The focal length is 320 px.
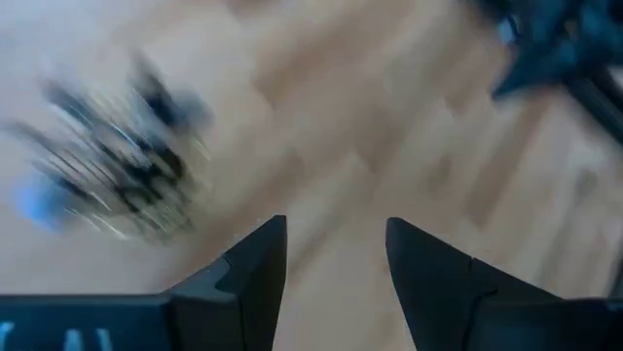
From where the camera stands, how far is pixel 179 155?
28.1cm

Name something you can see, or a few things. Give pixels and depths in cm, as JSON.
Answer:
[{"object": "cup", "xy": [123, 180], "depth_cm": 26.0}]

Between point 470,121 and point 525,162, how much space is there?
9.5cm

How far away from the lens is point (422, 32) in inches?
16.80

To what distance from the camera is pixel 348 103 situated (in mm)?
360

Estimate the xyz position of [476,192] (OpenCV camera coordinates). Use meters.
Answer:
(0.197, 0.016, 0.380)

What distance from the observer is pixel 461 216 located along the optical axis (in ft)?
1.195

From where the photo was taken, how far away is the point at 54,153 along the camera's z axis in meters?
0.257

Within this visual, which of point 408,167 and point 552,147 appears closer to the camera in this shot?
point 408,167

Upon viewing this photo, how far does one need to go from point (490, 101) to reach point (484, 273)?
0.433 m

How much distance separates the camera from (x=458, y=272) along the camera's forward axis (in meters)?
0.068

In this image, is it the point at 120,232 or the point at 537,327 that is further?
the point at 120,232

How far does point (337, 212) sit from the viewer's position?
319mm

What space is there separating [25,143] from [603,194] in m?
0.678

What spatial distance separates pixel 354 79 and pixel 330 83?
3.3 cm

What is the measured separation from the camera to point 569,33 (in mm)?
270

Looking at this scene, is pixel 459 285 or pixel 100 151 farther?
pixel 100 151

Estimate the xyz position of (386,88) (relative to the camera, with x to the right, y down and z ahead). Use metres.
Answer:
(0.089, -0.111, 0.383)
